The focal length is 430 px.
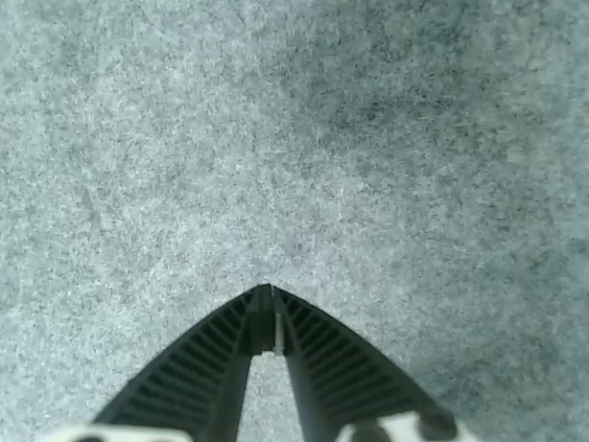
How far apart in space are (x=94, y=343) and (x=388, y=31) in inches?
7.91

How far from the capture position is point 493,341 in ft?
0.671

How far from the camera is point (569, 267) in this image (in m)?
0.196

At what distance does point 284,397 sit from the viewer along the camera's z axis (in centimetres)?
21.7

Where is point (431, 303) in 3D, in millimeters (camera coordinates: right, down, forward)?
(64, 39, 204)

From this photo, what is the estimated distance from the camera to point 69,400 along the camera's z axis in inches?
9.04

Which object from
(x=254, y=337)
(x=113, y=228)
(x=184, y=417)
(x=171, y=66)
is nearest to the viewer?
(x=184, y=417)

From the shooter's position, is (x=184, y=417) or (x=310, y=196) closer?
(x=184, y=417)

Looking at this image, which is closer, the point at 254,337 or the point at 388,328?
the point at 254,337

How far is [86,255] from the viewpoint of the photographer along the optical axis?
0.208 meters

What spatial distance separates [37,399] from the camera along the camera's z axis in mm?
230

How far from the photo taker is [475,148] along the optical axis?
18.7 centimetres

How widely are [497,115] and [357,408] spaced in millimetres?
148

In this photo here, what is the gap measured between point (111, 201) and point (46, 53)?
0.219ft

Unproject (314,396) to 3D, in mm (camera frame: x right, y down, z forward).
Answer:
(4, 35, 86)

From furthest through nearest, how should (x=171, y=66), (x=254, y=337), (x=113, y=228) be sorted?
(x=113, y=228) > (x=171, y=66) > (x=254, y=337)

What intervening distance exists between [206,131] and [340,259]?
8.3 centimetres

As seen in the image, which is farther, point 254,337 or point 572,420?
point 572,420

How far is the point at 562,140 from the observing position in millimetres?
184

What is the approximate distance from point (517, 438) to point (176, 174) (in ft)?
0.688

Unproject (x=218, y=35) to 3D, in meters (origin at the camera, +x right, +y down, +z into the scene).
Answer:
(-0.031, -0.076, 0.179)

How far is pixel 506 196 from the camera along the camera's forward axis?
19.1 cm

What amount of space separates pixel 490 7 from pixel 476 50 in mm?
16
